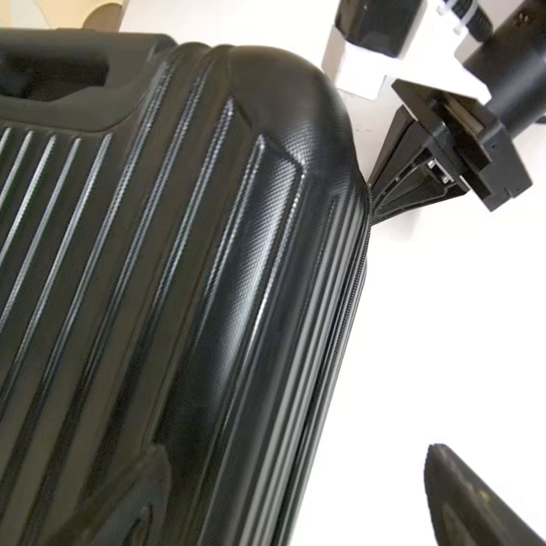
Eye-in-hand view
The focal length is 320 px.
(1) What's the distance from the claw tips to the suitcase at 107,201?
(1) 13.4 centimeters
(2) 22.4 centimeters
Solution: (1) 13.4 centimeters
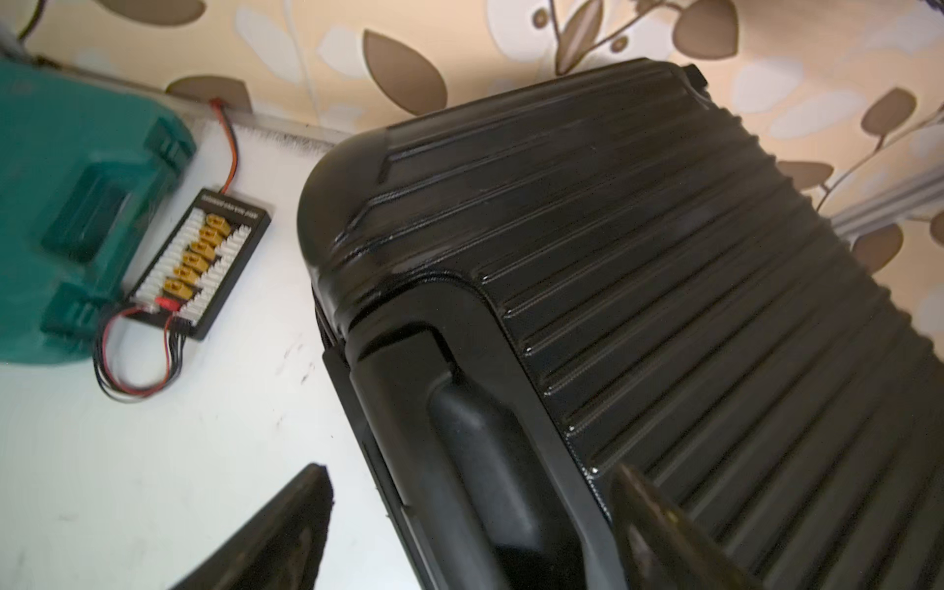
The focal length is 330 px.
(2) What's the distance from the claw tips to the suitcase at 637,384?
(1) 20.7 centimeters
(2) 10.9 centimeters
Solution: (2) 10.9 centimeters
